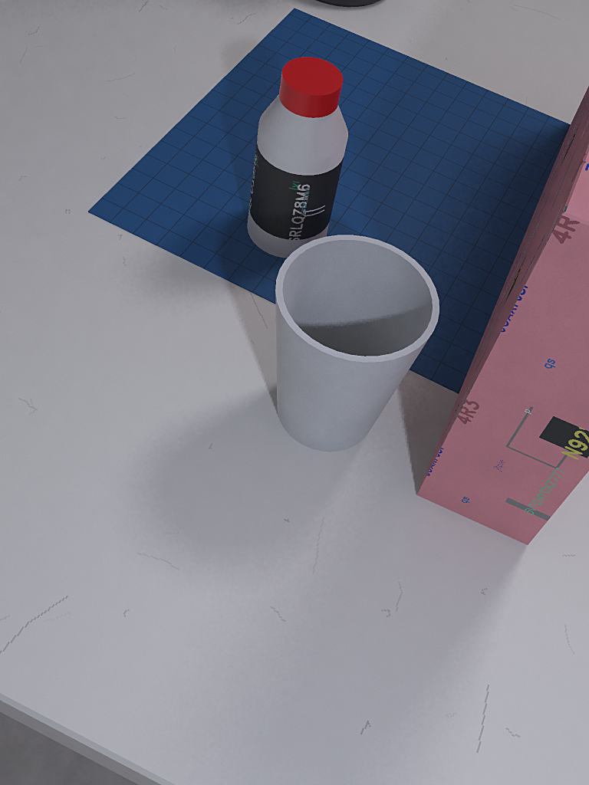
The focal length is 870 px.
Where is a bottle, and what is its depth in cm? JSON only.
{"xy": [297, 159], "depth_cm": 43.8}
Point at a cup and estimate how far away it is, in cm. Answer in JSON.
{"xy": [352, 318], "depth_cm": 42.3}
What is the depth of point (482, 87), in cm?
61.4
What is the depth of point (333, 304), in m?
0.417
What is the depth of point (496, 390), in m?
0.341
